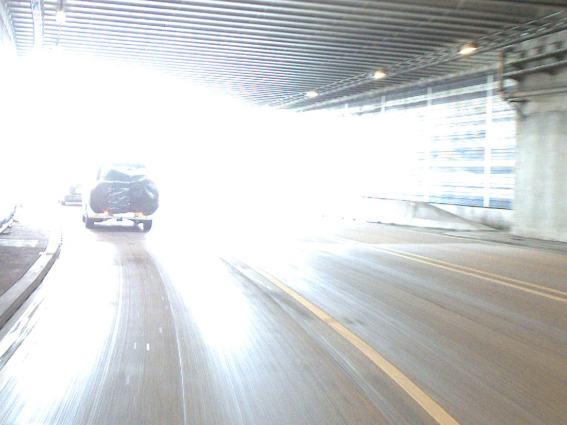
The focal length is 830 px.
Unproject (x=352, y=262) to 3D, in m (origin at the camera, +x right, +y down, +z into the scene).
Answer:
(1.21, 0.84, 14.87)

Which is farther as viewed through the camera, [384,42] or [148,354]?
[384,42]

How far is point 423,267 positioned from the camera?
14.2 m

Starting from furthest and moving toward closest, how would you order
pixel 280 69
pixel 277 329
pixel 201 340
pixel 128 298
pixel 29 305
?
1. pixel 280 69
2. pixel 128 298
3. pixel 29 305
4. pixel 277 329
5. pixel 201 340

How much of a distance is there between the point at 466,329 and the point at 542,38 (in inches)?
561

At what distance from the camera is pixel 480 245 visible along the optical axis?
750 inches

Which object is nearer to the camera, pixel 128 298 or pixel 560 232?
pixel 128 298

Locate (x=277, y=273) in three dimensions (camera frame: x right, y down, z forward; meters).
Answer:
(-0.09, 0.90, 13.03)

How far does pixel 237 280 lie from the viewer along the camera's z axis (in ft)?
39.7

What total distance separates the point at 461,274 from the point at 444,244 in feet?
20.0

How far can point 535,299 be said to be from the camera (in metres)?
10.6

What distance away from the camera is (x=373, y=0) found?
18.0 meters

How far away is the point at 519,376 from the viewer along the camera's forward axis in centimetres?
648

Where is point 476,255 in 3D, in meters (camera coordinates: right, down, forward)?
(3.67, 0.79, 16.24)

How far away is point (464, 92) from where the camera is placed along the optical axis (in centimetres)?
2799

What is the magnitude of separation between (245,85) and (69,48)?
10429 millimetres

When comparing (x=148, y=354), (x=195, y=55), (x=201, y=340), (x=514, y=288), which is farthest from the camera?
(x=195, y=55)

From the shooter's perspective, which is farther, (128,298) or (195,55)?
(195,55)

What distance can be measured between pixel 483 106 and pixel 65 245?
1502 cm

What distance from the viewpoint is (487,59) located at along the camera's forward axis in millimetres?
25890

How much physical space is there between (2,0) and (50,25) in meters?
4.49

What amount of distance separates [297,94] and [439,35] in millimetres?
16686

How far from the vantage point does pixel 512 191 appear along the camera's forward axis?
25.3 meters
